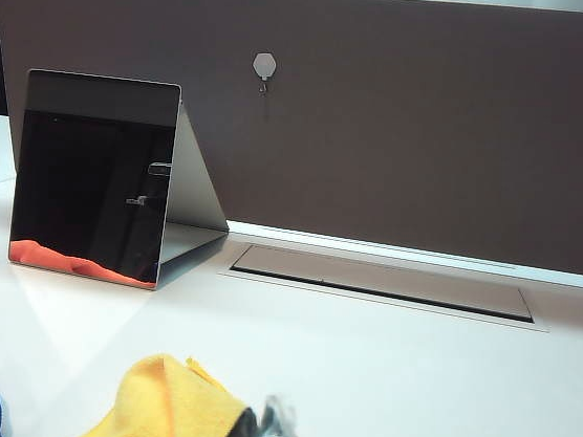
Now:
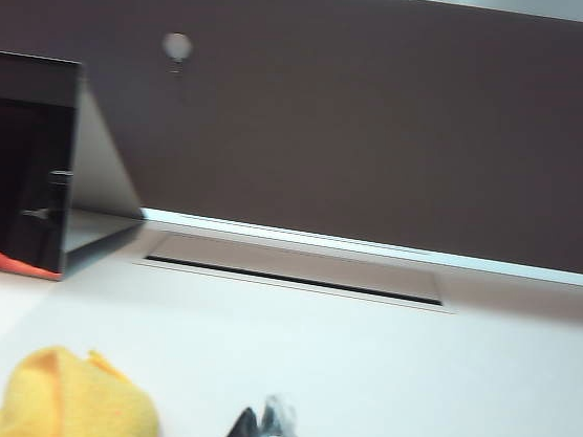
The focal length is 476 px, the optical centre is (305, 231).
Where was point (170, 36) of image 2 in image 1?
[258, 55]
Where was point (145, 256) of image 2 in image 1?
[229, 267]
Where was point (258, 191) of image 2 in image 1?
[338, 203]
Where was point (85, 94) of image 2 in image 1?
[181, 114]
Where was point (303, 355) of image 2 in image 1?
[391, 372]
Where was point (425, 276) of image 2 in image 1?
[514, 292]
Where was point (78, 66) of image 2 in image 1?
[178, 88]
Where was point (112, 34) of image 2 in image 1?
[202, 56]
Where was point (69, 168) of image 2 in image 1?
[166, 184]
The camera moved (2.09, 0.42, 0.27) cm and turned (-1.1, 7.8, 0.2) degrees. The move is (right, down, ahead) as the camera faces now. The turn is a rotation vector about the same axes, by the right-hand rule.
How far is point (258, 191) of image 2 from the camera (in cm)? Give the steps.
In image 1: (338, 203)
Lens distortion: small
Without the rotation = (338, 203) rotated by (1.1, -7.8, -0.2) degrees = (273, 194)
Disparity in x = 273 - 258 = 15 px
Pixels from centre = 273 - 305 = -32 px
Depth = (focal length × move right - pixels from centre × move ahead) / disparity = (476 × 2.09 - (-32) × 0.27) / 15 = (994.84 - (-8.64)) / 15 = 1003.48 / 15 = 66.9 cm
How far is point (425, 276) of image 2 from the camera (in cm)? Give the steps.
In image 1: (514, 292)
Lens distortion: small
Without the rotation = (514, 292) rotated by (1.1, -7.8, -0.2) degrees = (440, 279)
Disparity in x = 440 - 425 = 15 px
Pixels from centre = 440 - 305 = 135 px
Depth = (focal length × move right - pixels from centre × move ahead) / disparity = (476 × 2.09 - 135 × 0.27) / 15 = (994.84 - 36.45) / 15 = 958.39 / 15 = 63.9 cm
